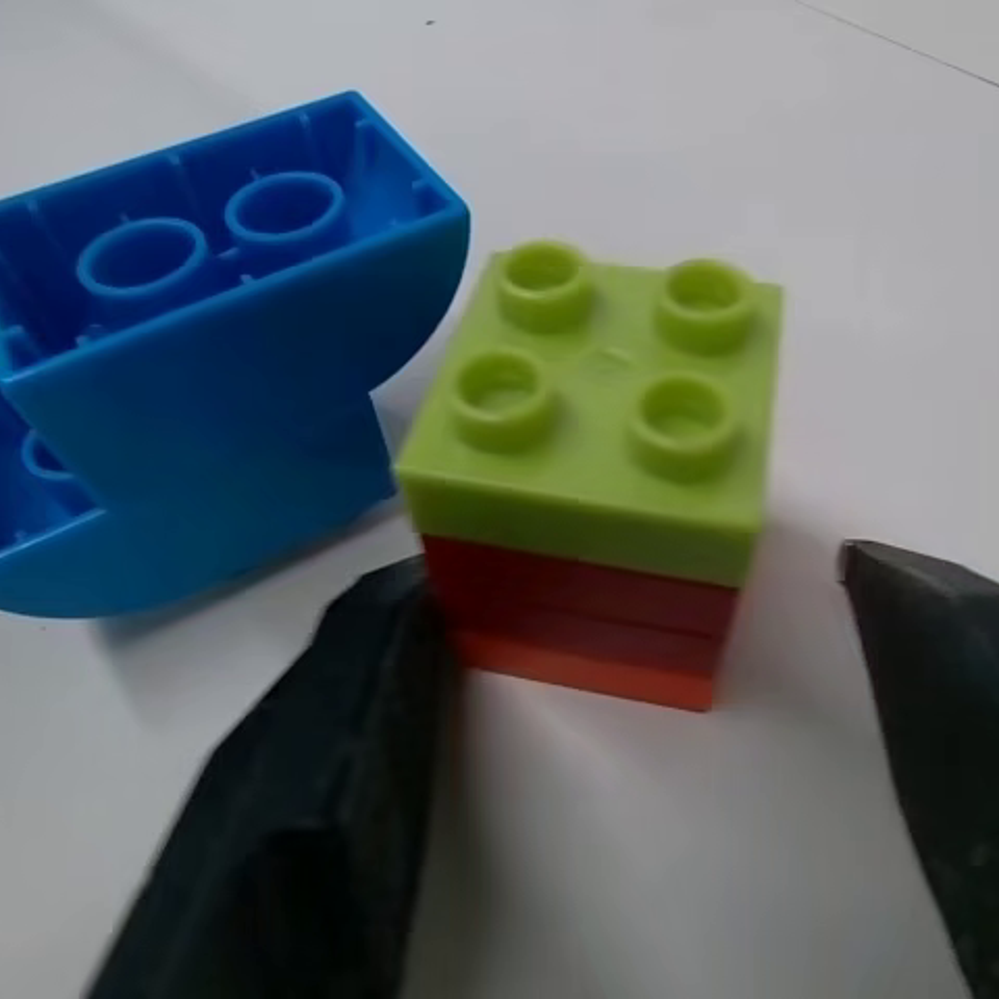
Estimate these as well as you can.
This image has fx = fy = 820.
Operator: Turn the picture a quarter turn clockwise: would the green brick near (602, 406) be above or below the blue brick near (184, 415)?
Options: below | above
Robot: below
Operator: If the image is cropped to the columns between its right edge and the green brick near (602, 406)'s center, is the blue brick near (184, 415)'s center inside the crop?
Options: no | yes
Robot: no
